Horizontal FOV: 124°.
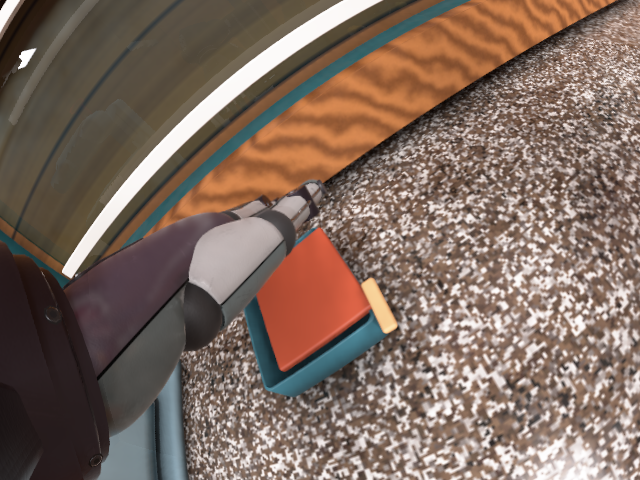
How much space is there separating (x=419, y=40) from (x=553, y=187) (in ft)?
0.740

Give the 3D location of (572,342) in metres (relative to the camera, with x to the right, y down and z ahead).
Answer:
(0.188, 0.076, 0.155)

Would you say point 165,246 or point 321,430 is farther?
point 321,430

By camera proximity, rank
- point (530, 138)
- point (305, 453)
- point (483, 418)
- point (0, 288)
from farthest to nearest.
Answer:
point (530, 138)
point (305, 453)
point (483, 418)
point (0, 288)

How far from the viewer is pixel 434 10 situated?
0.310 meters

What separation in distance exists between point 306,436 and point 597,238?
315 millimetres

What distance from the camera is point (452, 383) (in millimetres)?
195

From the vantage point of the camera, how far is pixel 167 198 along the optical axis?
0.421m

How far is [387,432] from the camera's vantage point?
0.652 feet

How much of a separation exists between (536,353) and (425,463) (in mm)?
117

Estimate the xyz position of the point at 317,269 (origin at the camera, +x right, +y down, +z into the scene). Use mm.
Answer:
(-2, 28, 283)

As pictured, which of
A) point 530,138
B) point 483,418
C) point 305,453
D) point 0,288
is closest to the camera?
point 0,288

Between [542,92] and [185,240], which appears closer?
[185,240]

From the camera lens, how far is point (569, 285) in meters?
0.177

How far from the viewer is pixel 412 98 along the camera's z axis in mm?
335

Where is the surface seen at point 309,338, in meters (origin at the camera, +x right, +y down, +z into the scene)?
(-0.009, 0.083, 0.242)

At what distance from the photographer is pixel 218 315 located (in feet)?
0.270

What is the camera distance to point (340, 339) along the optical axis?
0.271 meters

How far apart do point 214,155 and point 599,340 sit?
0.482m

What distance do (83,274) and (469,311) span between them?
0.251 metres

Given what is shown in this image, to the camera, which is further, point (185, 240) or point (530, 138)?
point (530, 138)

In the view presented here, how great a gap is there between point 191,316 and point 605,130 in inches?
16.24

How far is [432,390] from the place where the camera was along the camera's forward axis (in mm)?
201
